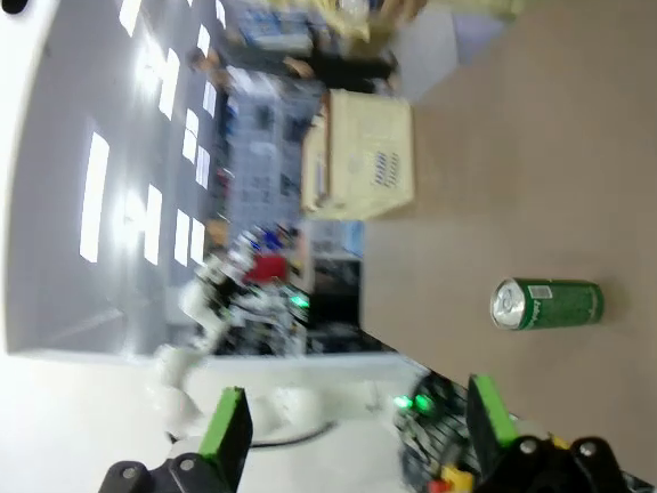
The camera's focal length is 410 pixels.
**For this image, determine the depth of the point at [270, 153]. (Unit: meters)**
4.78

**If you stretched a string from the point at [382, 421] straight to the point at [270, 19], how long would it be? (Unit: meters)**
3.81

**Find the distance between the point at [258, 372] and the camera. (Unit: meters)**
1.69

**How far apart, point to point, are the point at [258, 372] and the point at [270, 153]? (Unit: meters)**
3.52

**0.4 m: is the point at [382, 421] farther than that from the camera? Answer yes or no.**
yes

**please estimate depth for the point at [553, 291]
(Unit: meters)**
0.36

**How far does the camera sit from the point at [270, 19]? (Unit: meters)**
3.62

